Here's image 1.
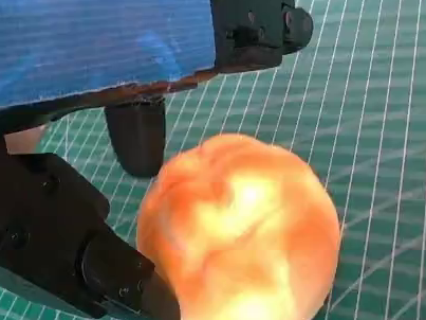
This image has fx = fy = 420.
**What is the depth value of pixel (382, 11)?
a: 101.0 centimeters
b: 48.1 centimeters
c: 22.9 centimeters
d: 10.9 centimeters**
c: 22.9 centimeters

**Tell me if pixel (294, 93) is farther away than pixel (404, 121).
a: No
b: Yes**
b: Yes

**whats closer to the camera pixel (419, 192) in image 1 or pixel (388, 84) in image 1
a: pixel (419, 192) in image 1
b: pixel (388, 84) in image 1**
a: pixel (419, 192) in image 1

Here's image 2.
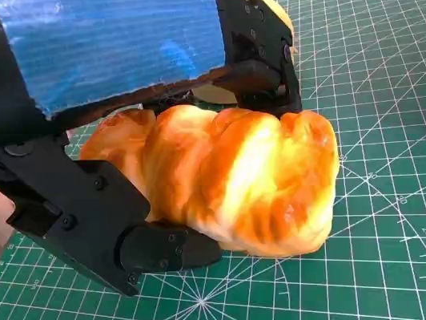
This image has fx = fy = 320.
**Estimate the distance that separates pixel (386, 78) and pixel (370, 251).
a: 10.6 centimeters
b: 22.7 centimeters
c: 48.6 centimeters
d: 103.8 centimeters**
a: 10.6 centimeters

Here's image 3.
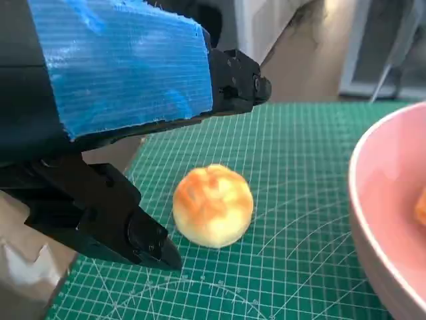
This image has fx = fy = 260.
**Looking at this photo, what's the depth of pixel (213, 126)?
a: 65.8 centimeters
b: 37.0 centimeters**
b: 37.0 centimeters

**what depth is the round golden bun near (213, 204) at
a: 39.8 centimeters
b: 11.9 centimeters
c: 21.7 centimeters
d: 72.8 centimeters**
c: 21.7 centimeters

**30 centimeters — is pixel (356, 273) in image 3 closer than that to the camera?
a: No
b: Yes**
b: Yes

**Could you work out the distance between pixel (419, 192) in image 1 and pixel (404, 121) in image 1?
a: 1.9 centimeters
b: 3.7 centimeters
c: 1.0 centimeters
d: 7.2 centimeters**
b: 3.7 centimeters

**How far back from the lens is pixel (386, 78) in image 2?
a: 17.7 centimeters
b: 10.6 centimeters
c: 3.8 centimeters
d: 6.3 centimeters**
a: 17.7 centimeters

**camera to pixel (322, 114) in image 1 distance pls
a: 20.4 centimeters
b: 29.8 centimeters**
a: 20.4 centimeters

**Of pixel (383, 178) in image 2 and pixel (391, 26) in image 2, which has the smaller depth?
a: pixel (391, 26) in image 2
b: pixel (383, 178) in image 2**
b: pixel (383, 178) in image 2

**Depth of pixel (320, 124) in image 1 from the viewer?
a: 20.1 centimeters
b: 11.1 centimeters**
a: 20.1 centimeters

